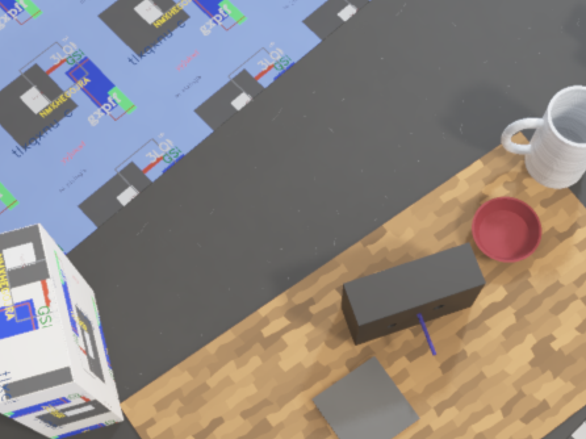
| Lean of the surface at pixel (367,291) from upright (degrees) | 90 degrees |
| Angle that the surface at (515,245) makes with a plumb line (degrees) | 89 degrees |
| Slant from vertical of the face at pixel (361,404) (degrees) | 90 degrees |
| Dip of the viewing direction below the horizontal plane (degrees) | 69 degrees |
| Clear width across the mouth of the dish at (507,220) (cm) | 7 cm |
